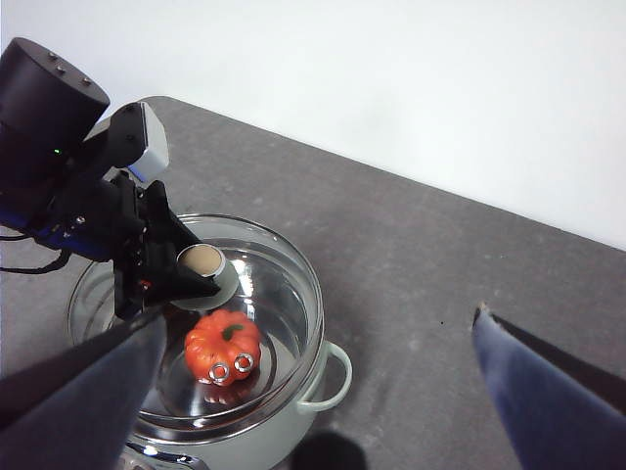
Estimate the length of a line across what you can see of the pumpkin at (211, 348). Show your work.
Real size ≈ 7.7 cm
Edge pixels: (184, 348), (259, 348)
Apparent size = 259 - 184 = 75 px
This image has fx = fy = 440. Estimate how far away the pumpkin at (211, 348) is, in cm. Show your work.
Depth = focal length × real size / apparent size = 440 × 7.7 / 75 = 45.2 cm
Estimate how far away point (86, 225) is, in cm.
32.5
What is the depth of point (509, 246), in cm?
72.6
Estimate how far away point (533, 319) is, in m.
0.626
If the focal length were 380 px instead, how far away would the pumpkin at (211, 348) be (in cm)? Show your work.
Depth = focal length × real size / apparent size = 380 × 7.7 / 75 = 39.0 cm
